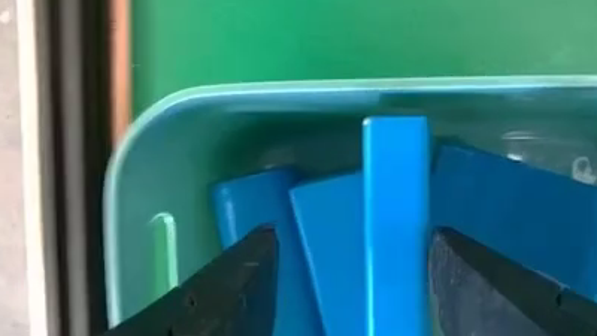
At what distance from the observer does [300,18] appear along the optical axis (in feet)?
0.532

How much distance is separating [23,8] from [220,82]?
0.075 m

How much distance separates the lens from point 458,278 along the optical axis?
0.087 meters

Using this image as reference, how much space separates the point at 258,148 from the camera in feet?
0.532

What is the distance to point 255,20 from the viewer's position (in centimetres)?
16.6

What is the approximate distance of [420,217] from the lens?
0.107m

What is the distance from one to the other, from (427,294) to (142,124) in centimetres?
7.8

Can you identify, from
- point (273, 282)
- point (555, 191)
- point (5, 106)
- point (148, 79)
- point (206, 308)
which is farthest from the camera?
point (5, 106)

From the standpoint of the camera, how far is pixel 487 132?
151mm

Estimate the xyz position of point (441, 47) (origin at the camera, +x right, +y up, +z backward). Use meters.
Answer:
(0.046, 0.039, -0.153)

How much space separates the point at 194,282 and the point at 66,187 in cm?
12.2

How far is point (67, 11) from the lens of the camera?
0.167m

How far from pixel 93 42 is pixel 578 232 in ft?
0.543

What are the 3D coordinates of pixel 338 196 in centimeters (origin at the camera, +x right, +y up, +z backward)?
(1.1, -0.8, -13.7)

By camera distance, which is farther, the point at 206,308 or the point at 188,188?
the point at 188,188

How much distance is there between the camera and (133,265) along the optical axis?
129mm

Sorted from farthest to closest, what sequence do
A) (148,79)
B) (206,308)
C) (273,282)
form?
(148,79) → (273,282) → (206,308)

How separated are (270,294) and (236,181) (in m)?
0.056

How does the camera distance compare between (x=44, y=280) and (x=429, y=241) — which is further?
(x=44, y=280)

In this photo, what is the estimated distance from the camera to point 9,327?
125.6cm

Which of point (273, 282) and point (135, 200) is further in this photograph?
point (135, 200)

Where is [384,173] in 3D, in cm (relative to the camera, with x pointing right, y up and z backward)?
(1.9, -0.1, -10.8)

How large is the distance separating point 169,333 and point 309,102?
0.262 feet
